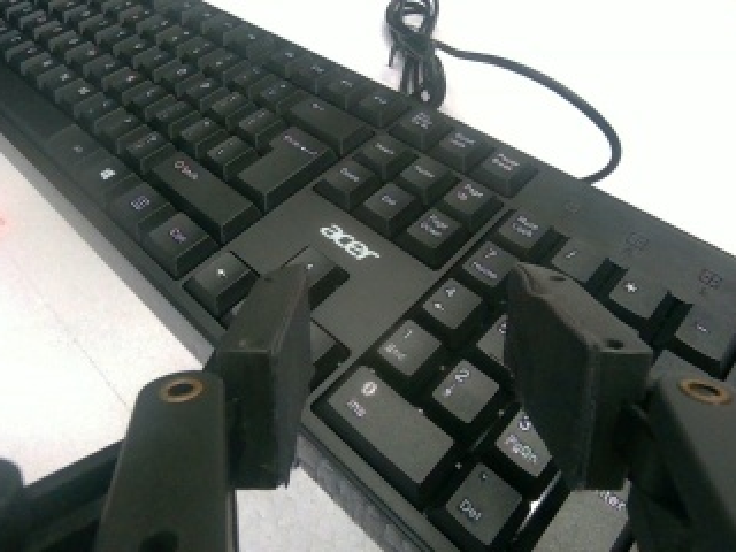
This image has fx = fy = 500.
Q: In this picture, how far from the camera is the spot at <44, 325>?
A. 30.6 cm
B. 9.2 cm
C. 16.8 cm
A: C
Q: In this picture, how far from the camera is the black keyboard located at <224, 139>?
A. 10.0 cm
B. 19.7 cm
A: B
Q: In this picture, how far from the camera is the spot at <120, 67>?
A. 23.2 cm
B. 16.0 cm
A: A
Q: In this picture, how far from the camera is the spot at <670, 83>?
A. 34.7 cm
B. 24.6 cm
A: B
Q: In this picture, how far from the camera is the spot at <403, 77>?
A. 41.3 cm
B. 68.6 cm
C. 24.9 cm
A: C
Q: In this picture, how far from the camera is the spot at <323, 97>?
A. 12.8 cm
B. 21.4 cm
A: B
